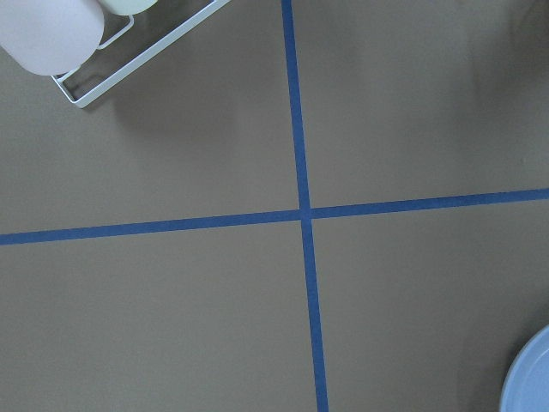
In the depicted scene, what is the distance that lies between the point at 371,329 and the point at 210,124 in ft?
0.785

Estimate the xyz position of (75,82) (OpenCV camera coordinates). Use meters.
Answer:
(-0.189, -0.119, 0.378)

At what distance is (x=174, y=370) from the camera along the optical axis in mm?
359

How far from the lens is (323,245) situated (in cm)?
36.5

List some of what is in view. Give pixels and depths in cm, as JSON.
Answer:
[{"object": "light-blue plate", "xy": [533, 377], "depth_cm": 34.8}]

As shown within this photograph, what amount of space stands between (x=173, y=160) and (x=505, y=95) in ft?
1.038

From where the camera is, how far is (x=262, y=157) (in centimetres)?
37.2

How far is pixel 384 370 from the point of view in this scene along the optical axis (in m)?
0.356

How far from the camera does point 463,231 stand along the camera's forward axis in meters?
0.364

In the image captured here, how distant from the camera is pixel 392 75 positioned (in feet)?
1.232

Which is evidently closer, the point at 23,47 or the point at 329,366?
the point at 23,47

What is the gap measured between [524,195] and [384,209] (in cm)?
12.9

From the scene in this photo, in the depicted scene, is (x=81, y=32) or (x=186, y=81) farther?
(x=186, y=81)

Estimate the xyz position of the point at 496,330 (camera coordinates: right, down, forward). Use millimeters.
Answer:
(199, 110, 357)

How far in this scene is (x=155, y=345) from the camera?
1.183 feet

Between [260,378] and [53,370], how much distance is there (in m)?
0.188

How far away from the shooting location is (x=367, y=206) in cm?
36.7
